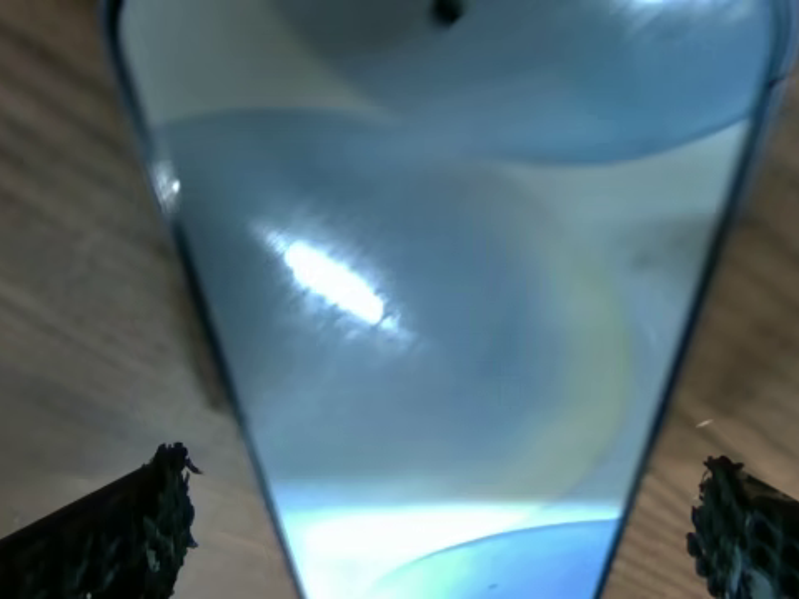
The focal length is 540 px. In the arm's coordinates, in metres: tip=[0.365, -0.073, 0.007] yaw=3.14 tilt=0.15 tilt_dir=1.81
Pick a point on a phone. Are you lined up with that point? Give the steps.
Phone: pixel (451, 168)
Going straight down, the gripper lands at: (443, 423)
Error right in the picture ≈ 0.001 m
Error up in the picture ≈ 0.054 m
Picture right, in the arm's axes = (cos(yaw), sin(yaw)) = (cos(3.14), sin(3.14)) = (-1.000, 0.002)
Picture up, in the arm's axes = (-sin(yaw), cos(yaw)) = (-0.002, -1.000)
Move = error right × picture right + error up × picture up = 0.001 × (-1.000, 0.002) + 0.054 × (-0.002, -1.000) = (-0.001, -0.054) m
Goal = tip + move = (0.365, -0.073) + (-0.001, -0.054) = (0.364, -0.127) m
Length of the move = √((-0.001)² + (-0.054)²) = 0.054 m
Lined up (within 0.02 m)? 0.054 ≥ 0.02, so no
